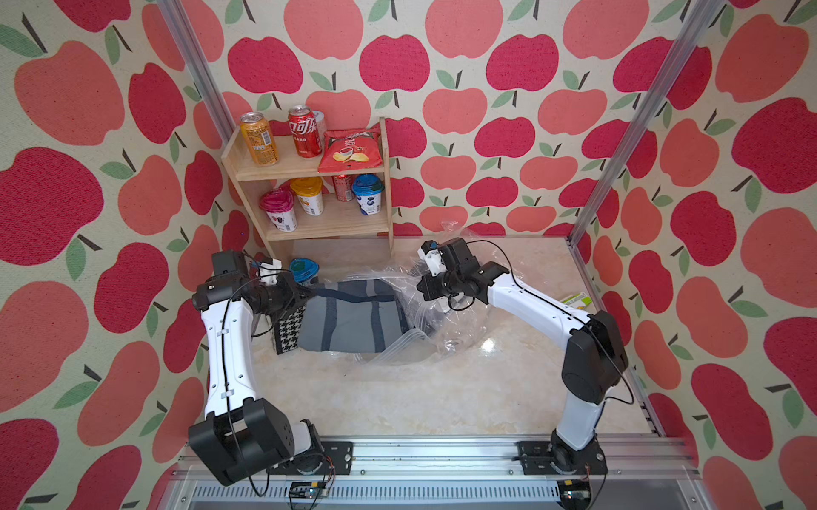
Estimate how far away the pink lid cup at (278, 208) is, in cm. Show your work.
Edge pixels: (263, 210), (294, 207)
Real size ~ 8.7 cm
Size in pixels = sqrt((294 - 263)**2 + (210 - 207)**2) = 31 px
Focal length ~ 310 px
Distance from the camera = focal length * real size / size in pixels = 310 * 8.7 / 31 = 87.0 cm
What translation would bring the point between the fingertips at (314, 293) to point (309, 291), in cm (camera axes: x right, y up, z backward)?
-0.8, 0.5, 1.6
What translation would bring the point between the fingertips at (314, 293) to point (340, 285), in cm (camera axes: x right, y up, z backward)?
5.2, 1.6, -4.8
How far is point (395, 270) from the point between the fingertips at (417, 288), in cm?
8.0
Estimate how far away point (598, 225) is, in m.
1.123
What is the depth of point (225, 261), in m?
0.588
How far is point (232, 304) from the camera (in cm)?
49.7
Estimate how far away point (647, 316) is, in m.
0.889
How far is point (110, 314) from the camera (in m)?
0.575
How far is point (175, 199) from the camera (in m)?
0.742
